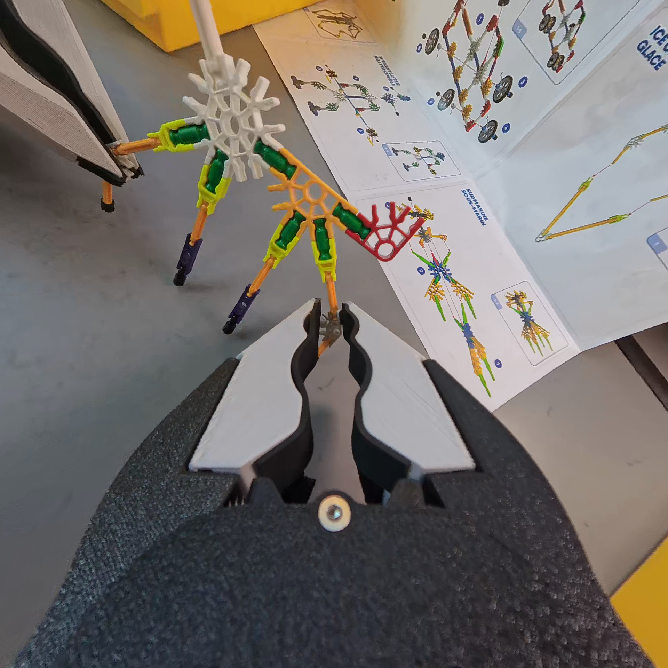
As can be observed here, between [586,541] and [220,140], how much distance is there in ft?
0.990

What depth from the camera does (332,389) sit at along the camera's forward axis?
6.49 inches

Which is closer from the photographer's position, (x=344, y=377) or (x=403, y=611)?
(x=403, y=611)

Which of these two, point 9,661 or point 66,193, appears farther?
point 66,193

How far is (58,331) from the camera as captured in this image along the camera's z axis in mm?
133

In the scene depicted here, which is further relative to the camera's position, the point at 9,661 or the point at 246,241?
the point at 246,241

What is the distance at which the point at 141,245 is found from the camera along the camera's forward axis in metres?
0.159

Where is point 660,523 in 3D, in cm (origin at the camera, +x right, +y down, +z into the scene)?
(23.9, 13.9, 20.5)

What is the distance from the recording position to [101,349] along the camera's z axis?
0.447ft

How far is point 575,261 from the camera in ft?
0.764

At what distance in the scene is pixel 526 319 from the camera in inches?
9.30

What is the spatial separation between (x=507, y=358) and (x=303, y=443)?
20.1 centimetres

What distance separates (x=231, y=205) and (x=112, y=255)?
0.248 ft

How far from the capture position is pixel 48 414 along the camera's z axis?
122mm

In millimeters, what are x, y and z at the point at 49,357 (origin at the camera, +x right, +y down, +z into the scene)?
(-131, 11, 129)

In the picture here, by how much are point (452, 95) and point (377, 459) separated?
0.356 m

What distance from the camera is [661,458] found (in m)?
0.229

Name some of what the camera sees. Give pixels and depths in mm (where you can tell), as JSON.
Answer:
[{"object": "orange connector", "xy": [311, 195]}, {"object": "folded instruction sheet", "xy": [524, 173], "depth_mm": 249}, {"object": "yellow box", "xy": [173, 21], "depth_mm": 199}, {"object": "red connector", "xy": [387, 235]}, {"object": "small grey connector", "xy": [331, 327], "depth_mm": 137}, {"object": "white snowflake connector", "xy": [231, 122], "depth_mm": 102}]
